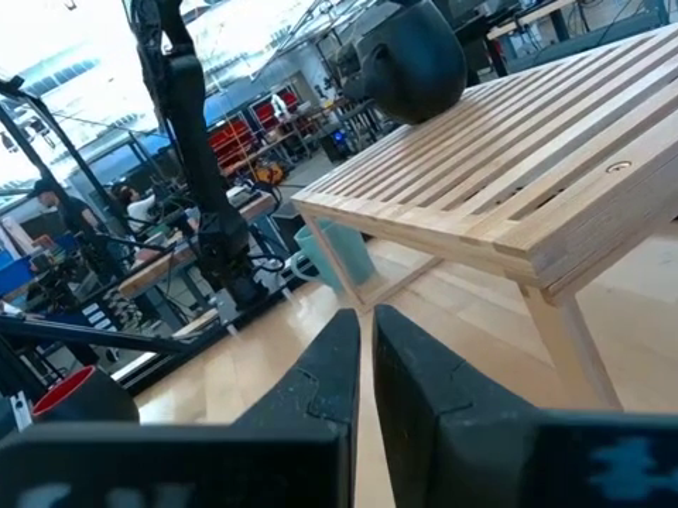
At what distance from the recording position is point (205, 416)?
0.529 m

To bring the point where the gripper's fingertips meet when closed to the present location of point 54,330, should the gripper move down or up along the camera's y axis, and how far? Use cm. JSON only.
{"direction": "down", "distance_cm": 9.7}

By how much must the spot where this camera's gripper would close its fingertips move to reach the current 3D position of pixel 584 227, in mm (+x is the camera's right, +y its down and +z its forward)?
(84, -28, 60)

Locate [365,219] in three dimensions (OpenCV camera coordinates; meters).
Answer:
(0.017, -0.024, 0.314)

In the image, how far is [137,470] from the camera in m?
0.034

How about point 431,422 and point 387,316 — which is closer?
point 431,422

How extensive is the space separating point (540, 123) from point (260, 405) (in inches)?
10.81

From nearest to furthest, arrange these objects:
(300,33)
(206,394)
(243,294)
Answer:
(206,394) < (243,294) < (300,33)

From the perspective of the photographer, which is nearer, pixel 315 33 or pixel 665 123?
pixel 665 123

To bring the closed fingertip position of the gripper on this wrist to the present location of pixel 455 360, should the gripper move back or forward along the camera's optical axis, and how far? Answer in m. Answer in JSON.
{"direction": "back", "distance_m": 0.033}

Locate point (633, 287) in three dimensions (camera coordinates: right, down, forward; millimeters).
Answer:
(235, 27, 372)

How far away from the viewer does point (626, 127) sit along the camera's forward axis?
0.205 m

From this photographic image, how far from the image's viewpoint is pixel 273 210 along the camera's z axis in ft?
6.567

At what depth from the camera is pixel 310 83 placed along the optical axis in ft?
16.946

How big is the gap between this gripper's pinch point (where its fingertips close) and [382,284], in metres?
0.508

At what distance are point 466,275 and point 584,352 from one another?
34.5 centimetres

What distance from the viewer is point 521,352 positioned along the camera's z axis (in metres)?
0.368

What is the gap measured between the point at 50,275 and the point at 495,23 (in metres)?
3.598

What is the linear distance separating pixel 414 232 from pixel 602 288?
23.3 centimetres

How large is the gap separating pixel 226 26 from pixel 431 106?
16.601ft

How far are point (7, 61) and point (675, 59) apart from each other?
5.173 meters

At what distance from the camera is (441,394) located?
0.065 m

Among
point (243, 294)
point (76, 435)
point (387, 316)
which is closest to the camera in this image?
point (76, 435)

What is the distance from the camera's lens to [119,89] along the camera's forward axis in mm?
4347

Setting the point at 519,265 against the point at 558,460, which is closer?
the point at 558,460

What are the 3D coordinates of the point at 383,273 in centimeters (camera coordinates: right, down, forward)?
(6.2, 2.7, 64.4)

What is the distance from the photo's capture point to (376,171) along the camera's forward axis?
0.404 metres
